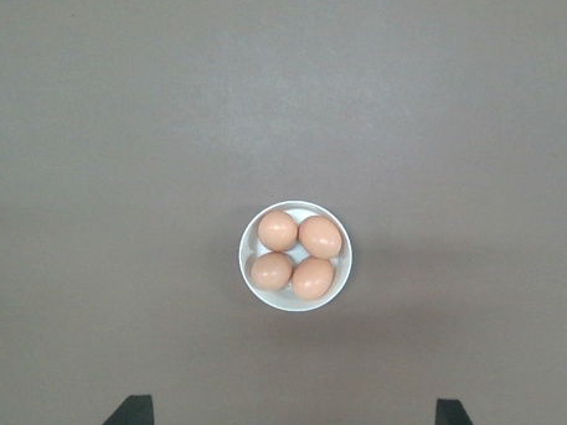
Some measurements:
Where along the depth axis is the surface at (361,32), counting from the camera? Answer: Approx. 52.3 centimetres.
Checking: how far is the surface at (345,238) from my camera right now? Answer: Approx. 50.8 centimetres.
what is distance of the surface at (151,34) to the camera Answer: Approx. 54.5 centimetres.
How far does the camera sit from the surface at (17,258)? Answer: Approx. 58.5 centimetres.
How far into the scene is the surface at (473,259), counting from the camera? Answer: Approx. 53.5 centimetres.
